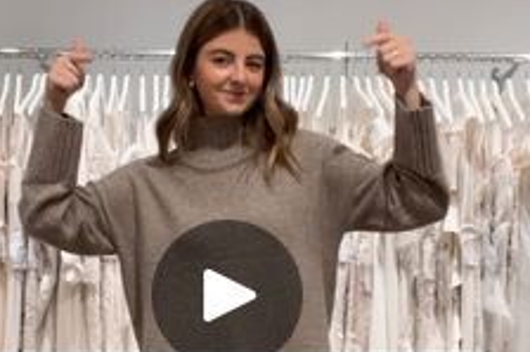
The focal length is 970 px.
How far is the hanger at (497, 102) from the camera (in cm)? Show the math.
Opposite edges: (492, 79), (504, 130)
Actual size ≈ 12.1 cm
Size in the image = √((504 - 492)² + (130 - 79)²) = 52 px
Depth = focal length · actual size / size in the image = 970 · 12.1 / 52 = 225.7 cm
